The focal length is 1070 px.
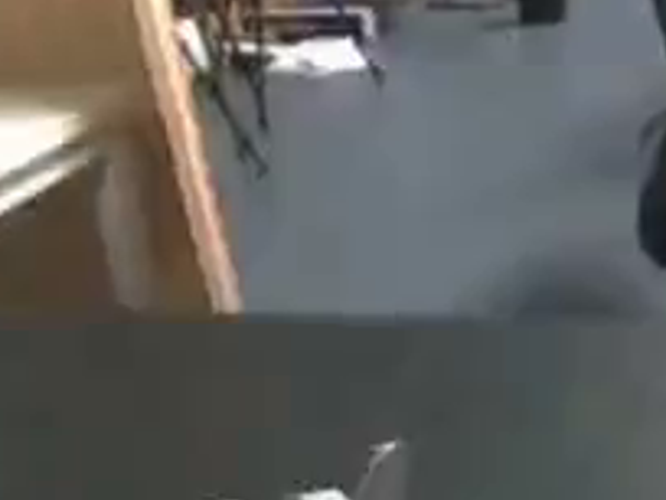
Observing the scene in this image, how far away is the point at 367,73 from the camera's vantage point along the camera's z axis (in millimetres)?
4817

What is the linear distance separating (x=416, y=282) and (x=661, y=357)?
220.7 centimetres

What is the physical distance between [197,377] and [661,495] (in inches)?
10.94

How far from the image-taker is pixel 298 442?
1.774 ft

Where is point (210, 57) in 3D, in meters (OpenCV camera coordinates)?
(-0.470, -0.778, 4.456)

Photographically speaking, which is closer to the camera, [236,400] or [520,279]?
[236,400]

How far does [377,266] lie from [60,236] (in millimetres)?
1519

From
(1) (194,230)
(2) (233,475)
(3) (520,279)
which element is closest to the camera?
(2) (233,475)

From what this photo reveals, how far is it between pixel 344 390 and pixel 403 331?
0.07 metres

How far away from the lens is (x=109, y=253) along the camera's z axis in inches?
55.80

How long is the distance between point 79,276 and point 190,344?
0.83 m

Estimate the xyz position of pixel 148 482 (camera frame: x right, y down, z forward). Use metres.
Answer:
(-0.083, 0.108, 0.534)

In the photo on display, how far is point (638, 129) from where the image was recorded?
3.62 meters

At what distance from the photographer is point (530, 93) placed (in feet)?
13.72

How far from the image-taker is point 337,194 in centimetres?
344.9

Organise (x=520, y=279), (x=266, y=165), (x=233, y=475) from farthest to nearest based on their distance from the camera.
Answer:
(x=266, y=165), (x=520, y=279), (x=233, y=475)

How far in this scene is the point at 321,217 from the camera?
328.7 cm

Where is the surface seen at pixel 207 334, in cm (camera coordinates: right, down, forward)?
(-7.1, 5.0, 67.0)

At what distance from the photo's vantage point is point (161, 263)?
1412 millimetres

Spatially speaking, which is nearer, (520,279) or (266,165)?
(520,279)

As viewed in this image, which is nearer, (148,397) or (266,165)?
(148,397)

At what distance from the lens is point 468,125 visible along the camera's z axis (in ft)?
12.87

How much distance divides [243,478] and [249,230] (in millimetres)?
2774
